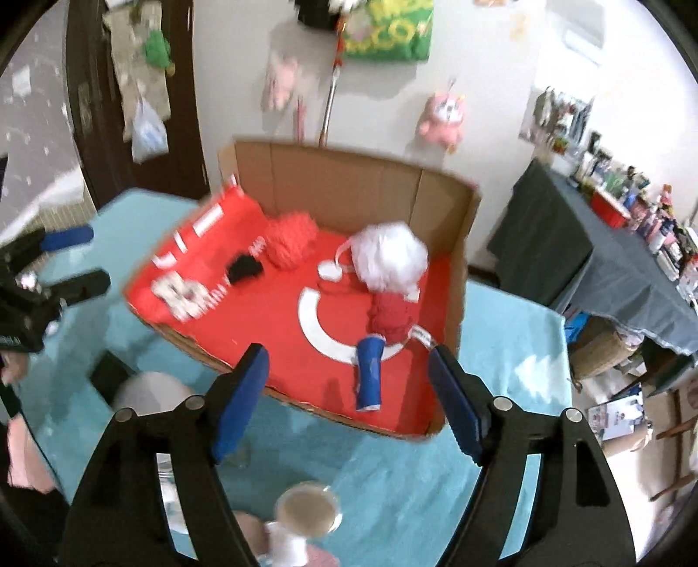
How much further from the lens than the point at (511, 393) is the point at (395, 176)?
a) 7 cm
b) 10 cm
a
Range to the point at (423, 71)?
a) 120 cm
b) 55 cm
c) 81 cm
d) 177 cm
c
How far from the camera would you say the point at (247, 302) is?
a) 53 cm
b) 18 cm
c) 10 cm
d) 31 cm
d
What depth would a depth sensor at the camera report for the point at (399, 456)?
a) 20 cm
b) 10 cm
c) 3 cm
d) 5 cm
a
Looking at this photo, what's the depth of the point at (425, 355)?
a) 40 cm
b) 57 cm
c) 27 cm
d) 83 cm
c
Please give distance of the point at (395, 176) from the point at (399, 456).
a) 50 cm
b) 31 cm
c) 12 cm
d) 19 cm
b
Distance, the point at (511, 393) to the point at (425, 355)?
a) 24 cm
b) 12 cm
b
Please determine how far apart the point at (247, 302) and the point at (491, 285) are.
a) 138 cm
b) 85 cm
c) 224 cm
a
